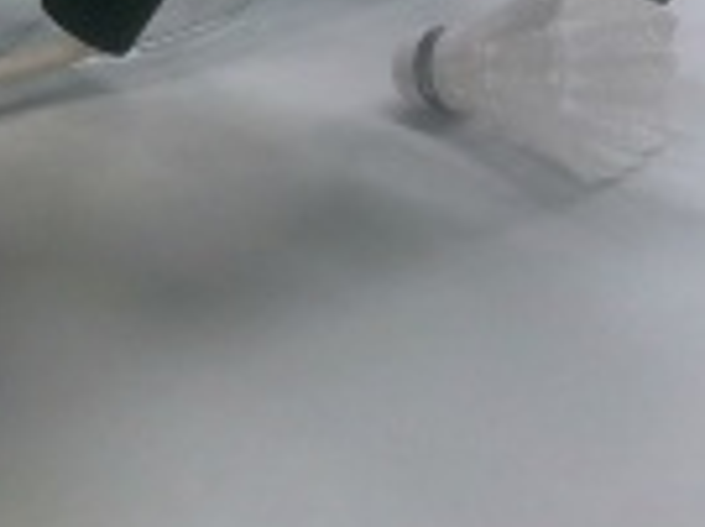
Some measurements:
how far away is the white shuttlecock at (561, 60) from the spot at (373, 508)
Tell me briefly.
Straight line: 5.8 in.
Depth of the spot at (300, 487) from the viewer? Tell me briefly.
About 8.3 in.
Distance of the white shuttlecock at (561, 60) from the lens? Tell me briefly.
About 11.9 in.
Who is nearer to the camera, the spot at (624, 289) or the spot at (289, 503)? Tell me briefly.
It looks like the spot at (289, 503) is nearer.
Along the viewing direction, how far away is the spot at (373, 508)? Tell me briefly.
Depth: 8.1 in.
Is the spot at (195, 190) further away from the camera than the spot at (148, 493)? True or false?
true
